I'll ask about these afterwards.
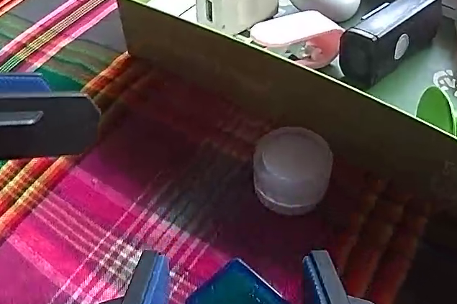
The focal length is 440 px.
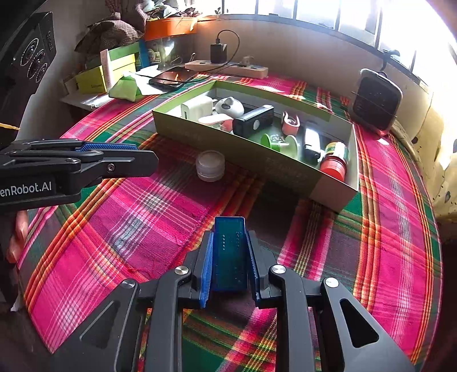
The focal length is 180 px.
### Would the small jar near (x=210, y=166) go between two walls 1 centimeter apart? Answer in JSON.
{"estimate": false}

